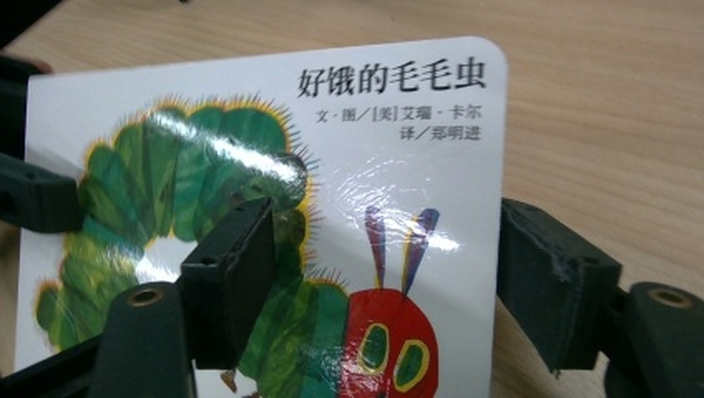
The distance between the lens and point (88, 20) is 37.4 cm.
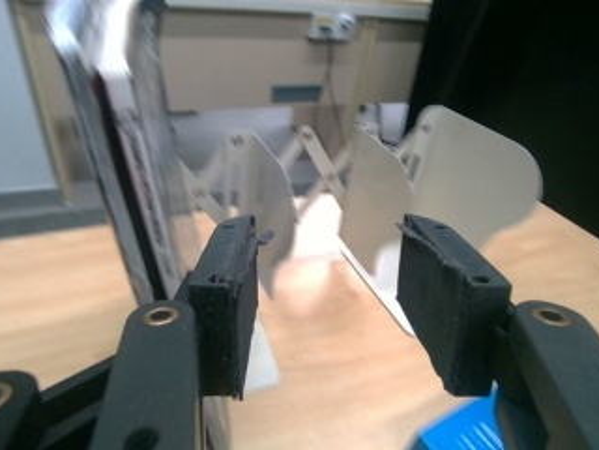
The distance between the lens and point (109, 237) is 44.9 cm.
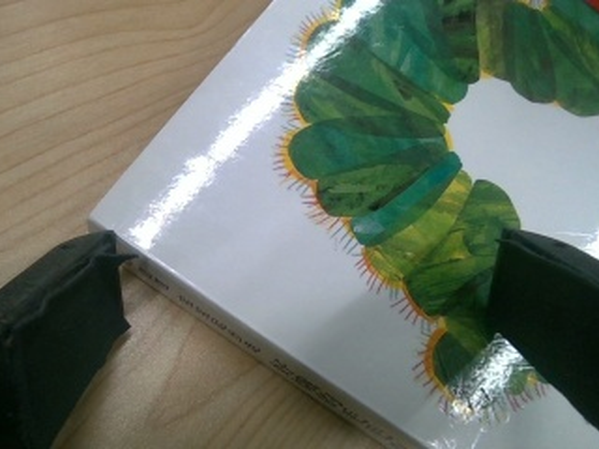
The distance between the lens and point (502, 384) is 9.4 cm.
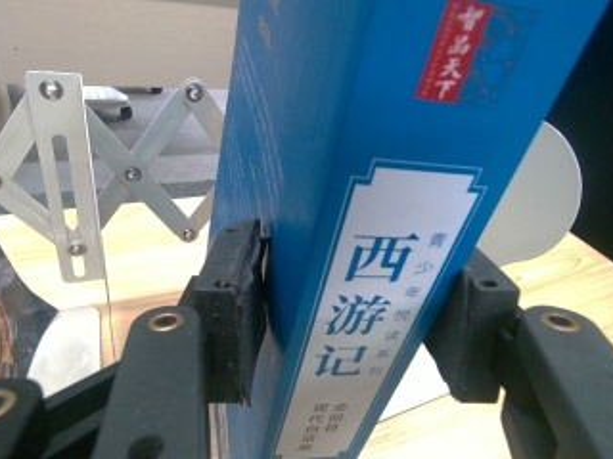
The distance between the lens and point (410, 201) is 6.5 cm.
